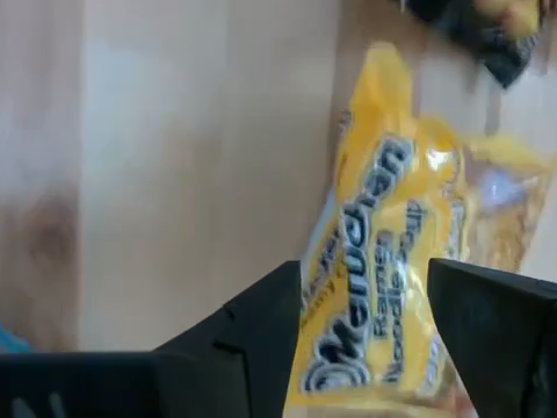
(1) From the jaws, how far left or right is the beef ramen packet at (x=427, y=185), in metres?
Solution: Should be 0.026 metres to the right.
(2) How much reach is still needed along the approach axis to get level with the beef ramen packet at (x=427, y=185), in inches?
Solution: I'd say 1.5 inches.
